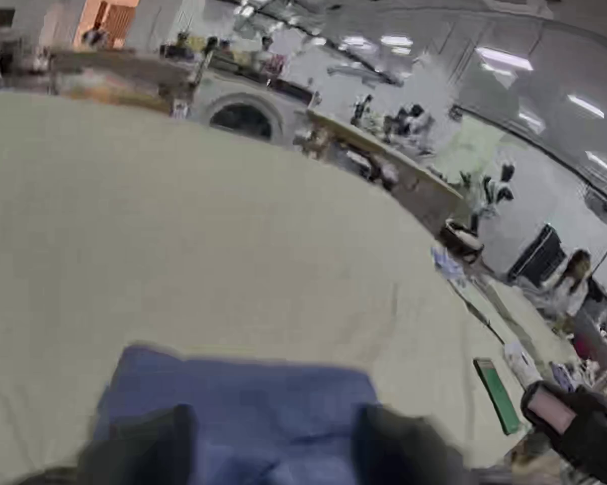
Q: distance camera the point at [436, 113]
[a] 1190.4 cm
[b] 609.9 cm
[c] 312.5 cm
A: [b]
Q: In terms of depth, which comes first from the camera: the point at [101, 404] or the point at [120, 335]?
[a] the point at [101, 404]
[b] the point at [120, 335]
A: [a]
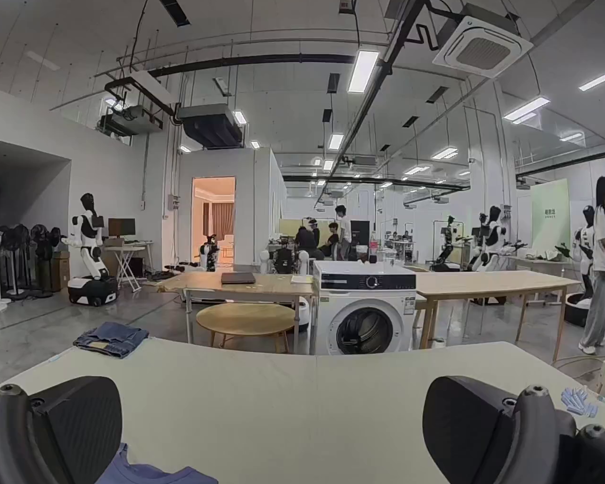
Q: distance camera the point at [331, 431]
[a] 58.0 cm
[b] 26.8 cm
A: [a]
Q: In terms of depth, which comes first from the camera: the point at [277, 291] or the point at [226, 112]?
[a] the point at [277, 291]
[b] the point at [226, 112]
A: [a]
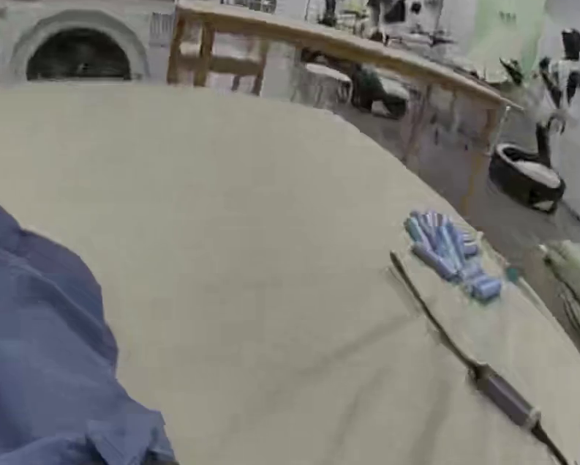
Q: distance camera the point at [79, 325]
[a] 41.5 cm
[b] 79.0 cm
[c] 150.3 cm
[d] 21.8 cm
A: [d]
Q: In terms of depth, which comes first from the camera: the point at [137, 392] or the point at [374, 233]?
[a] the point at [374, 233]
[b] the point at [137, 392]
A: [b]
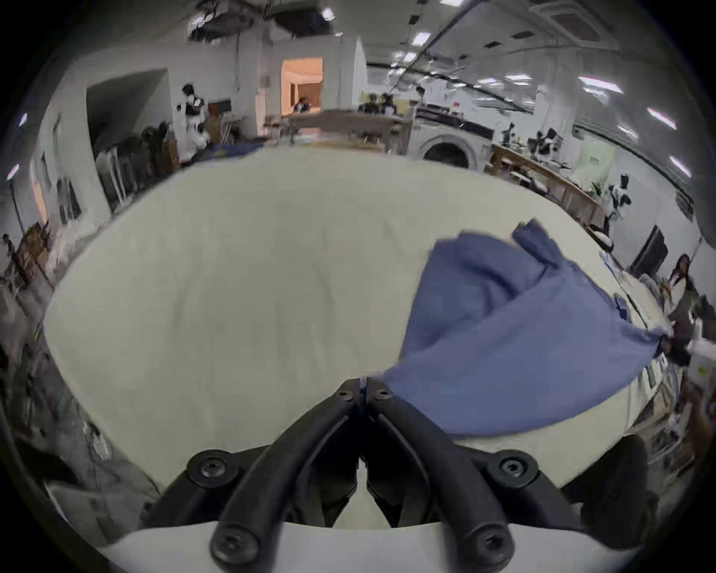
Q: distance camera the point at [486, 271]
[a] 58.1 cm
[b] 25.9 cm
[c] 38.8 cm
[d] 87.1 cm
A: [b]
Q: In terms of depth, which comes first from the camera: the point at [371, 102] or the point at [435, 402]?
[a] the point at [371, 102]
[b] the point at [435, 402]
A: [b]
